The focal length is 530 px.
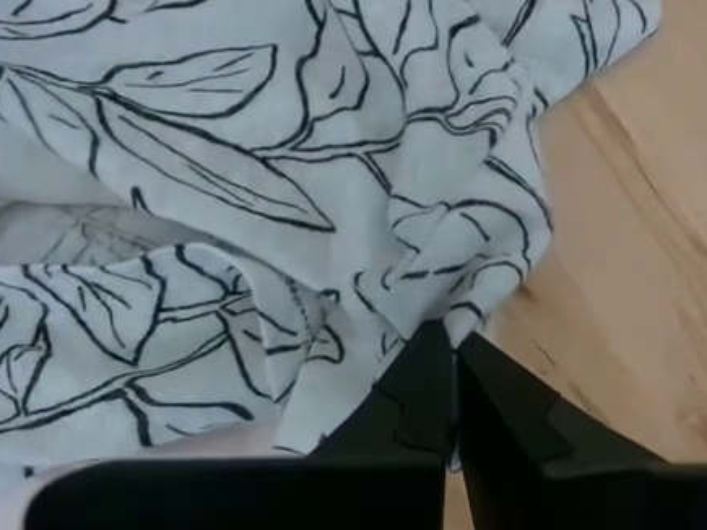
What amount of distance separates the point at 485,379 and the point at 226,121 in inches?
3.94

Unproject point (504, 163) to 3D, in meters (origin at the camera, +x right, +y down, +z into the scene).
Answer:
(0.037, -0.025, 0.124)

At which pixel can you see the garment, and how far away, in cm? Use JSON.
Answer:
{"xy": [451, 173], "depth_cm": 12.6}

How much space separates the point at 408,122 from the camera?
0.445 ft

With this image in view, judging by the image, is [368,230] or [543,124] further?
[543,124]

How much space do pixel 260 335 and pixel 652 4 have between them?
0.161 m

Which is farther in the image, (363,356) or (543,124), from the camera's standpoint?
(543,124)

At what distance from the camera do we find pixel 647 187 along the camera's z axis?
169mm

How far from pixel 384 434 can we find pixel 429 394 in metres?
0.013

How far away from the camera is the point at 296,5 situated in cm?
14.8

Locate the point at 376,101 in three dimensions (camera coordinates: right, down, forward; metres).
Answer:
(0.006, -0.044, 0.140)

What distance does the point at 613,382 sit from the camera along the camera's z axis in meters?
0.178

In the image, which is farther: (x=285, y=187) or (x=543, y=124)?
(x=543, y=124)

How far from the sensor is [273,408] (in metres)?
0.146

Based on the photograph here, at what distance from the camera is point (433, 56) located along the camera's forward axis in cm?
14.0

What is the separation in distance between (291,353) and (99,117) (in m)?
0.079

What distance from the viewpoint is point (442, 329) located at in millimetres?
102

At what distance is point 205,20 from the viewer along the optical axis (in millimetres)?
150
